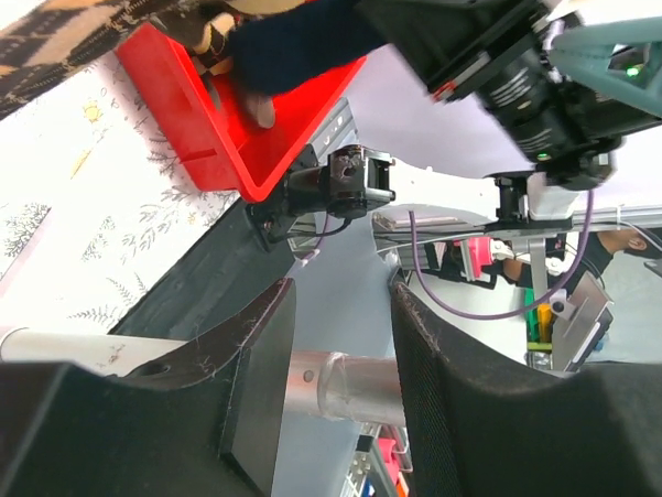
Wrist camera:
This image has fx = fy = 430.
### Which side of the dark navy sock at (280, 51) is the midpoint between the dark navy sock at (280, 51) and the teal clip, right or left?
Right

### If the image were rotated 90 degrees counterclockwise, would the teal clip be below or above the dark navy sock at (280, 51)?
Above

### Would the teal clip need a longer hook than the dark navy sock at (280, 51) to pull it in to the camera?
No

